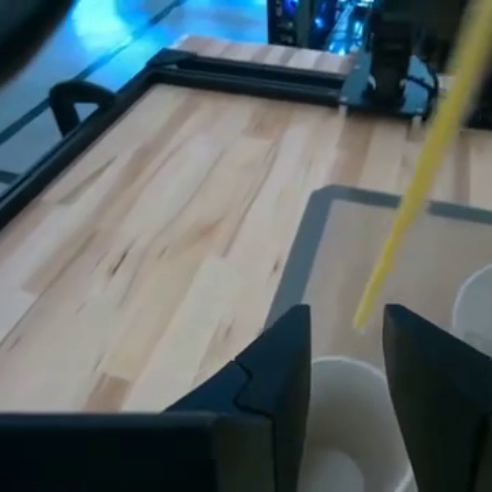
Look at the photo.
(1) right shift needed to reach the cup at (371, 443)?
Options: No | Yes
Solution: Yes
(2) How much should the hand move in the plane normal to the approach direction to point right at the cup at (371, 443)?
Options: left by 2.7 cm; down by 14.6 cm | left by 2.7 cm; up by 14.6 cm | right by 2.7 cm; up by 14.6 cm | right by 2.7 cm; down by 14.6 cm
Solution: right by 2.7 cm; down by 14.6 cm
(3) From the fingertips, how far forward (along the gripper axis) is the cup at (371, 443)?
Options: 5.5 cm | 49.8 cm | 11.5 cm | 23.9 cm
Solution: 11.5 cm
